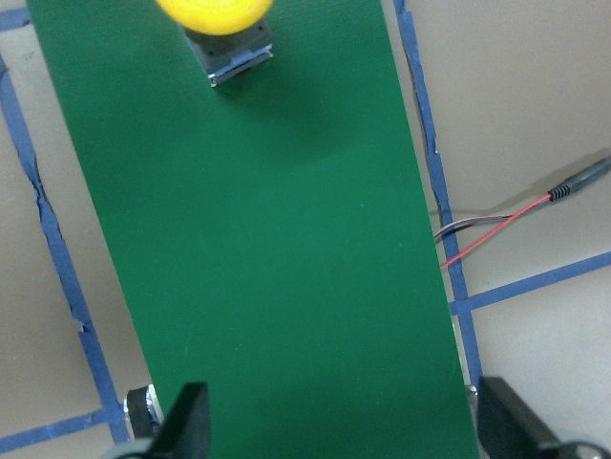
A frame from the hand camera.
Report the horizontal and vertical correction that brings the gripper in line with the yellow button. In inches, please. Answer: 2 to the left; 5 up
